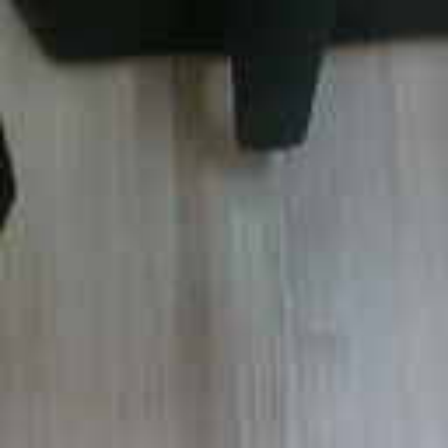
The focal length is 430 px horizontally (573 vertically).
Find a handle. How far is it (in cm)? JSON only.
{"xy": [278, 47], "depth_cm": 15.3}
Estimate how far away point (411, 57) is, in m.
0.258
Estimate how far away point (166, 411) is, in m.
0.239
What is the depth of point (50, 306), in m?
0.251
